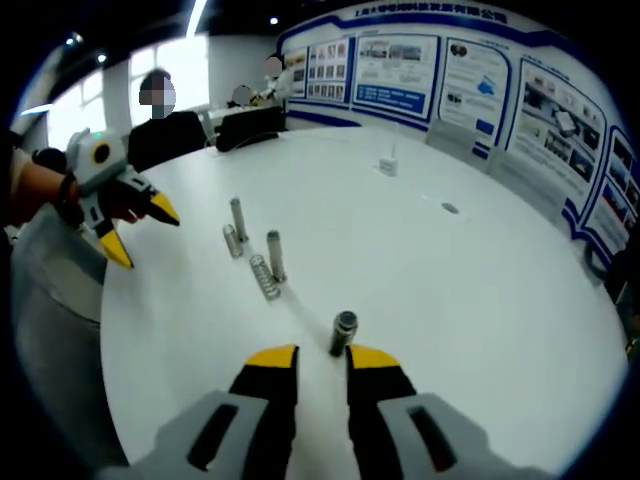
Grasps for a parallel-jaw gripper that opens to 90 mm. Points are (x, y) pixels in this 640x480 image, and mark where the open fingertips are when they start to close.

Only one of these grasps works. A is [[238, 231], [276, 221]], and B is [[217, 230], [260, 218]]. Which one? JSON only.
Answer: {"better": "B", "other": "slips"}

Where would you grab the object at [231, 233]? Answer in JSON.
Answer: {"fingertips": [[224, 222], [250, 227]]}

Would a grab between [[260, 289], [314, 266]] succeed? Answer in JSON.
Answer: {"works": false, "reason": "misses"}

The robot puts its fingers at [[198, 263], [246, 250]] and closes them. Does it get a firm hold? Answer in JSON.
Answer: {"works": false, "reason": "misses"}

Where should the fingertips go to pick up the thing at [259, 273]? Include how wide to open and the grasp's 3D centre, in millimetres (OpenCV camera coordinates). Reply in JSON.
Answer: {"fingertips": [[248, 268], [297, 247]], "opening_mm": 54, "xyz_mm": [-47, 9, 197]}

